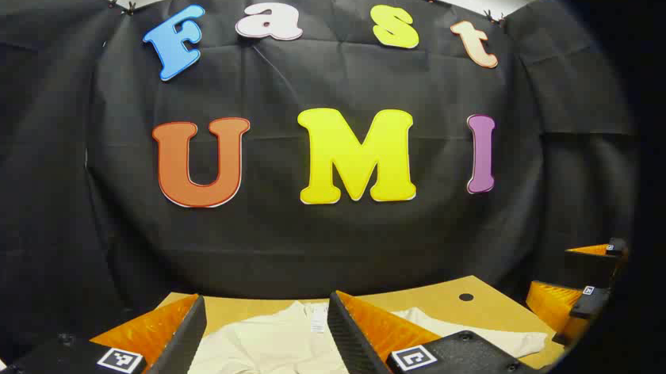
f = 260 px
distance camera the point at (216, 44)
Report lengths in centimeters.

63.3 centimeters

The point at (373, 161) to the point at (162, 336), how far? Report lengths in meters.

0.679 meters

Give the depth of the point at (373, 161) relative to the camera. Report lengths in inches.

27.8 inches

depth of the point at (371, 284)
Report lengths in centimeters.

74.3 centimeters

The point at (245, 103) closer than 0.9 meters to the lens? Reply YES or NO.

YES

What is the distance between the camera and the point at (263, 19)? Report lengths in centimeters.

64.6 centimeters

